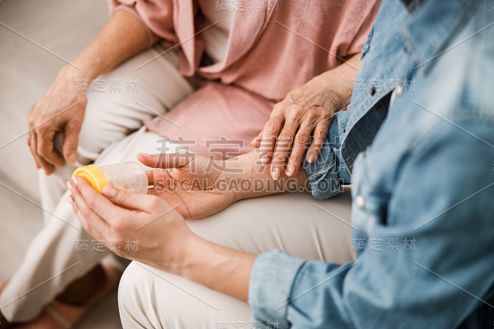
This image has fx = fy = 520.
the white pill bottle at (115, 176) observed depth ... 0.618 m
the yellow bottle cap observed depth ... 0.593 m
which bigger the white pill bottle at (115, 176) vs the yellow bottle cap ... the white pill bottle
